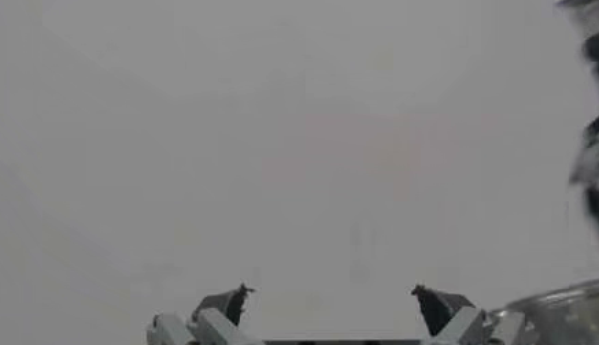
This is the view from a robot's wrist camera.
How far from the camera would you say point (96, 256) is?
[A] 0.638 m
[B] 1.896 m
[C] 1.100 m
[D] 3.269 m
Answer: [A] 0.638 m
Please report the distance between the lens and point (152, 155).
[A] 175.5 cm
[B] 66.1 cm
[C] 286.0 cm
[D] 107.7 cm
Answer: [B] 66.1 cm
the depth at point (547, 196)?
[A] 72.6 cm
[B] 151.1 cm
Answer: [A] 72.6 cm
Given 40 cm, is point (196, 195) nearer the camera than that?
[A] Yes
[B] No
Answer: [B] No
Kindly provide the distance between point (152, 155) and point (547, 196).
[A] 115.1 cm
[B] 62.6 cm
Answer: [B] 62.6 cm
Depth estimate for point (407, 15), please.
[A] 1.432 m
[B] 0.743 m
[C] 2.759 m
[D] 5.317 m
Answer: [B] 0.743 m
